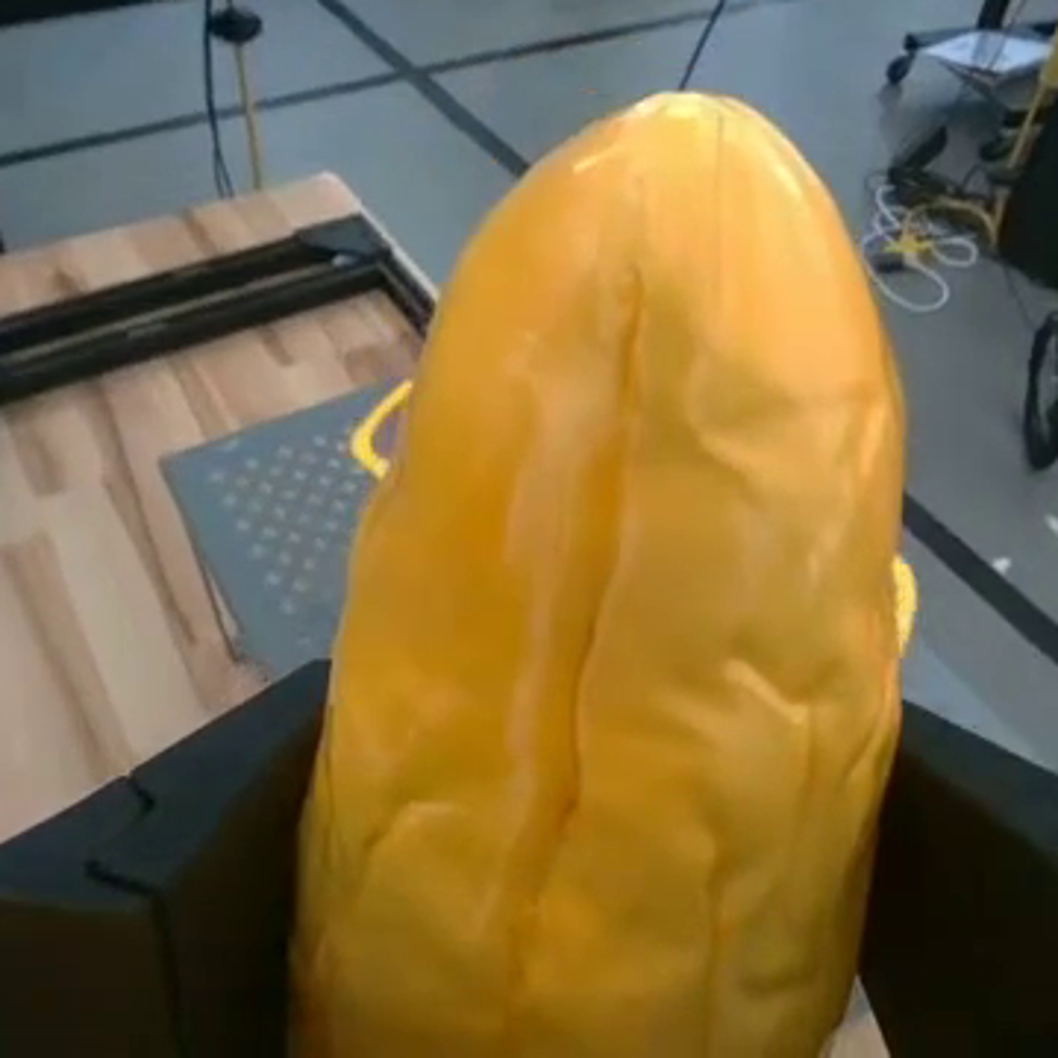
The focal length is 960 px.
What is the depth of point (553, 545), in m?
0.068
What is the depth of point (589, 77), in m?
2.991
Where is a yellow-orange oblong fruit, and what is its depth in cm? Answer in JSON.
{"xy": [615, 706], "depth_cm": 6.7}
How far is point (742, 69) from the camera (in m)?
3.048
